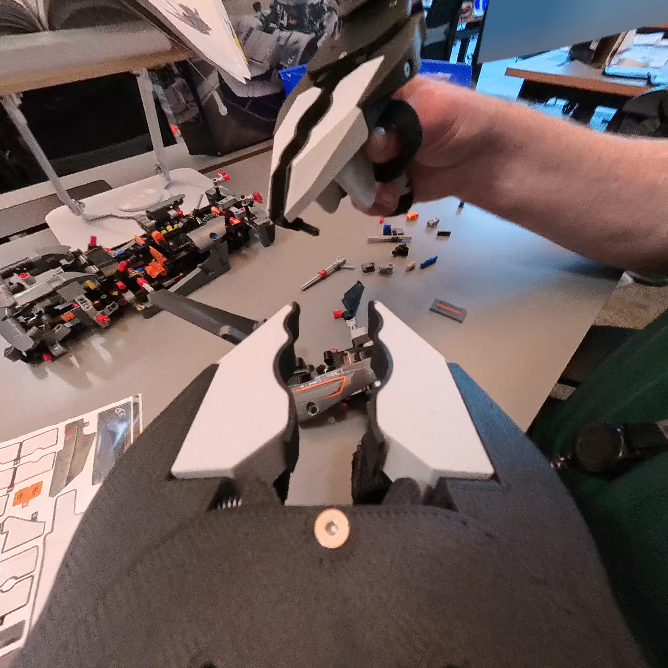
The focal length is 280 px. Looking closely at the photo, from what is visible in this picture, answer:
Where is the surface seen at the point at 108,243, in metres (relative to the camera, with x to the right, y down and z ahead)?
(-0.287, -0.116, 0.356)

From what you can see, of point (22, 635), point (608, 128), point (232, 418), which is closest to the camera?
point (232, 418)

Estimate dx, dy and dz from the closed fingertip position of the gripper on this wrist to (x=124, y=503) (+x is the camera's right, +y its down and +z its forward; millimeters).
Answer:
(-42, 50, -95)

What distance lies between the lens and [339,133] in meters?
0.141

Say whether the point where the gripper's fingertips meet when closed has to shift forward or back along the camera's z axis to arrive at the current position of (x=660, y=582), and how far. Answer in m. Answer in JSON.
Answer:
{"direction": "back", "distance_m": 0.039}

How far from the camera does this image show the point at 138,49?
0.305 metres

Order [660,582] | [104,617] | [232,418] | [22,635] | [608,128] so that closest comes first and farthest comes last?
[104,617], [232,418], [660,582], [22,635], [608,128]

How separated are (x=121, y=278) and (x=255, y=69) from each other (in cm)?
48.7

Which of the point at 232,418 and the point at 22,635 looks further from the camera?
the point at 22,635

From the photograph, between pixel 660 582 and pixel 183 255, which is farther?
pixel 183 255

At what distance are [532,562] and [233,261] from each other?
0.346 m

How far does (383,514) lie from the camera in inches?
2.02

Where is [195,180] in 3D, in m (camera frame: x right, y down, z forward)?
(-0.229, -0.255, 0.465)

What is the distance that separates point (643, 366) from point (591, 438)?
5.8 cm

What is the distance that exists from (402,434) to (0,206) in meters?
0.676

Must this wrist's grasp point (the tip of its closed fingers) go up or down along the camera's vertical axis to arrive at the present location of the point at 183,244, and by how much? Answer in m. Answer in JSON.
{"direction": "up", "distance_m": 0.081}

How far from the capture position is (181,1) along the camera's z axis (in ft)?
1.115

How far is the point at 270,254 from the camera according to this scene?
1.115ft

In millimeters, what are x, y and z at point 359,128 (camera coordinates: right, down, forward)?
(13, -106, 145)

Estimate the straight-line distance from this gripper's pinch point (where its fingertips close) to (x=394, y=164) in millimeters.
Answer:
101

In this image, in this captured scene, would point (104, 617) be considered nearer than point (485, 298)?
Yes

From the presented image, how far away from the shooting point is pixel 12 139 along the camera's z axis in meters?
0.865

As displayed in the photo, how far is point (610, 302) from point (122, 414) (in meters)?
1.731

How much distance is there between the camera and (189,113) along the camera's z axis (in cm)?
48.9

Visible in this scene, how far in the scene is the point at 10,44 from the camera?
0.770ft

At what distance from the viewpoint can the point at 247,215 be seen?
338mm

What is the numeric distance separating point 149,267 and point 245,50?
45.2cm
